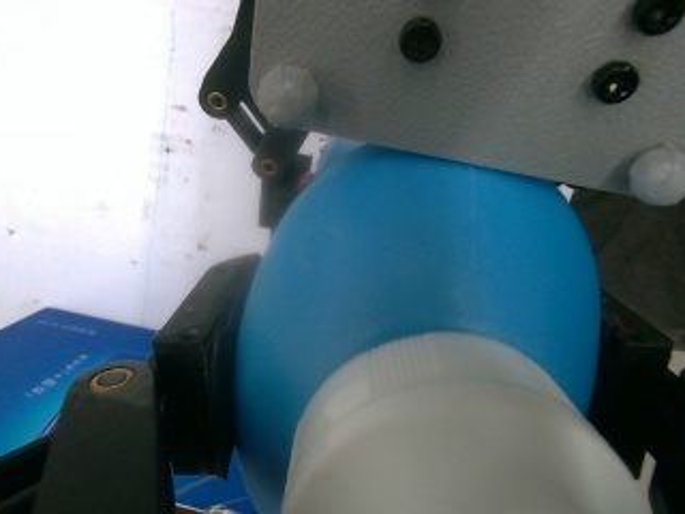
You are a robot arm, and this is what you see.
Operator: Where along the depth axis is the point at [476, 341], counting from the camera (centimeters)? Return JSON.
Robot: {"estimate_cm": 6.5}
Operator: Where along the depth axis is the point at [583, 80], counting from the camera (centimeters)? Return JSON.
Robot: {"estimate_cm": 6.7}
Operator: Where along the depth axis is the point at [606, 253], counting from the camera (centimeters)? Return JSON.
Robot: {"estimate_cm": 47.0}
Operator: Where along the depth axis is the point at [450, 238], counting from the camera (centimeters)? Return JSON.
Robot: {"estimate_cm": 7.3}
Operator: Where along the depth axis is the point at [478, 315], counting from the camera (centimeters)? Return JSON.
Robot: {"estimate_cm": 7.0}
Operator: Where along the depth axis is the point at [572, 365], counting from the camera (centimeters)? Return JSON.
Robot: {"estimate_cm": 7.6}
